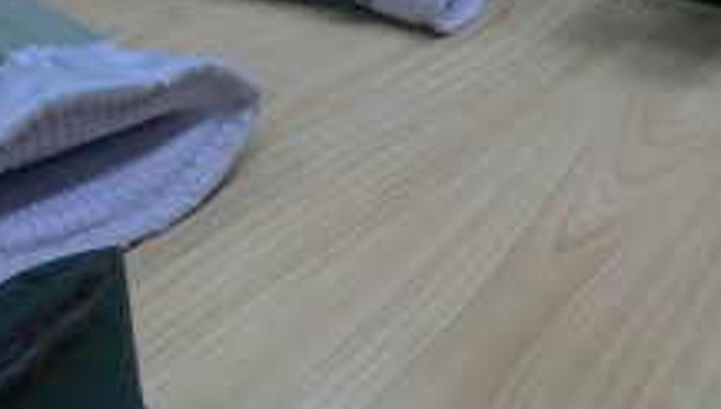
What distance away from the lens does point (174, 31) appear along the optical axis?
32.6 centimetres

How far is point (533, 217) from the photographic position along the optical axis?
215mm

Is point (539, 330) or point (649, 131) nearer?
point (539, 330)

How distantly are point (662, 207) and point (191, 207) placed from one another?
0.472ft

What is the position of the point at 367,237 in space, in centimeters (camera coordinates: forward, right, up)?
(20.6, 0.2, -1.0)

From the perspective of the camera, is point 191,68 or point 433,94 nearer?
point 191,68

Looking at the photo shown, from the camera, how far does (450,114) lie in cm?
26.8

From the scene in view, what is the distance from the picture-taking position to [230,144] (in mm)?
222

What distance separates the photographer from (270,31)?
32.9 centimetres

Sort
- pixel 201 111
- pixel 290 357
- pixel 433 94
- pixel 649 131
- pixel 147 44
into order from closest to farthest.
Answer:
pixel 290 357 < pixel 201 111 < pixel 649 131 < pixel 433 94 < pixel 147 44

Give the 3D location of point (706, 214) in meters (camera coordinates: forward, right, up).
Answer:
(0.217, 0.108, -0.003)

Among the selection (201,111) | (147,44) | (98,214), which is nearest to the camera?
(98,214)

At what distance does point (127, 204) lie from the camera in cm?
20.1

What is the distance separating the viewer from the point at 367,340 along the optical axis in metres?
0.17

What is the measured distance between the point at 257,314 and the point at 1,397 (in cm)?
11.6

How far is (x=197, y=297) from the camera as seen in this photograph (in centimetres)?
18.4

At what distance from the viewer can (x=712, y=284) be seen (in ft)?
0.62

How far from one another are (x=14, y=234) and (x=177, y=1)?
201mm

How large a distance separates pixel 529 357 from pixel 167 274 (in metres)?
0.10

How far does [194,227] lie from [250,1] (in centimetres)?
18.3

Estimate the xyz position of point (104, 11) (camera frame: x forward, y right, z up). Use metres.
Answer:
(0.343, -0.115, 0.087)

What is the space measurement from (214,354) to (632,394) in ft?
0.32

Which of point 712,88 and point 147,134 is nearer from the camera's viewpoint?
point 147,134
